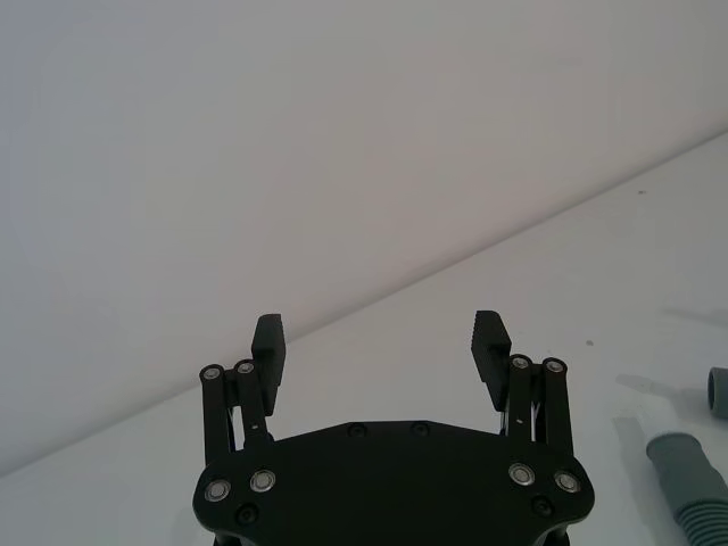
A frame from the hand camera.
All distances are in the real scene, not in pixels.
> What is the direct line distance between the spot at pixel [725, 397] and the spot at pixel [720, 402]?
0.003 m
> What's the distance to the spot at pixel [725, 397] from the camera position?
0.248 m
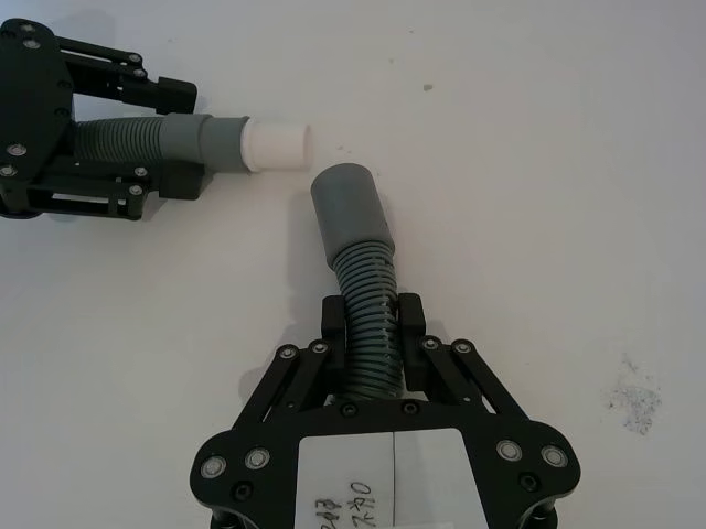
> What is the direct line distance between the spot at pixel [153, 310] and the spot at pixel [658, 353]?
0.182 m
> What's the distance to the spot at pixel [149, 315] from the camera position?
0.162 m
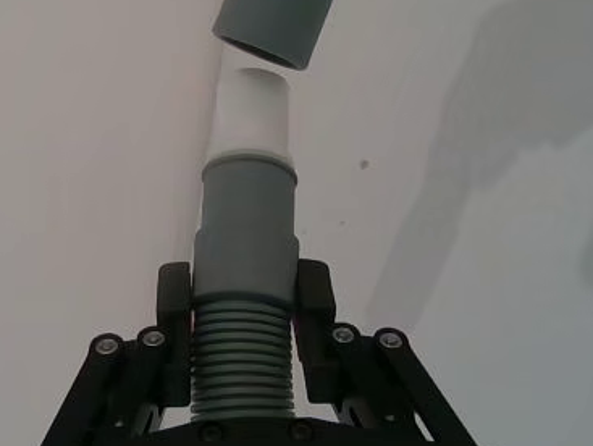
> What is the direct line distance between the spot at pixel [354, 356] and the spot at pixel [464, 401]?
0.071 m
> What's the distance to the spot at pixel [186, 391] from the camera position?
0.127 m
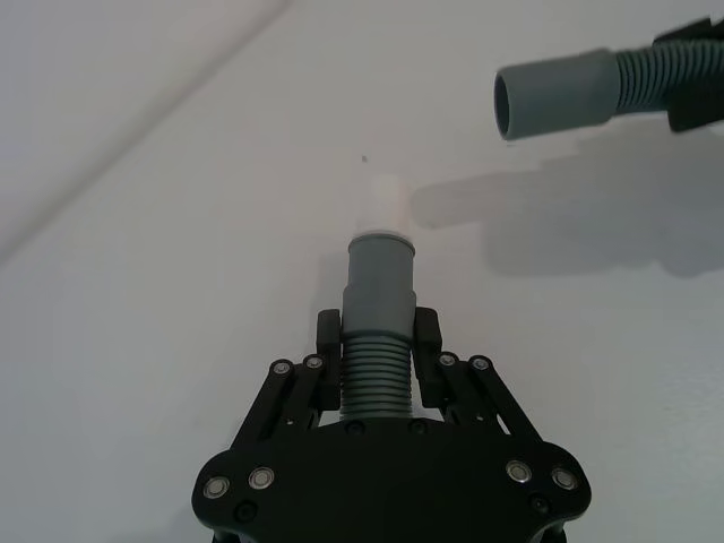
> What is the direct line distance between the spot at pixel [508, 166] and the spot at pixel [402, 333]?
0.102 m
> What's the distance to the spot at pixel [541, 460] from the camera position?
0.090 m
